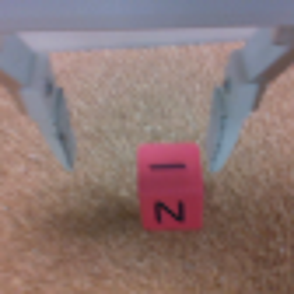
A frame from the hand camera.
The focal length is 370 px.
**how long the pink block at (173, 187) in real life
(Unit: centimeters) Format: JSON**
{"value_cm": 5}

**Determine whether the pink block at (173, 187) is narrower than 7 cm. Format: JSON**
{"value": true}

